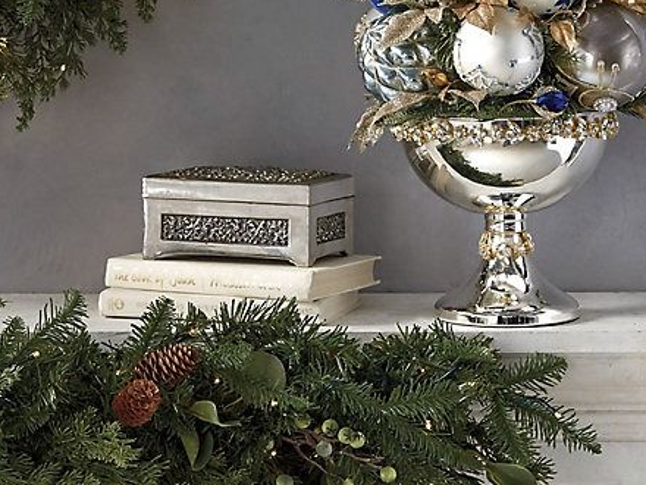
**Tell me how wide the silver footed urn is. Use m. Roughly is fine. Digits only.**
0.2

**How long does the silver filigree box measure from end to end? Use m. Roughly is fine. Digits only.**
0.2

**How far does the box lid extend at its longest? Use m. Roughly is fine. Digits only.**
0.2

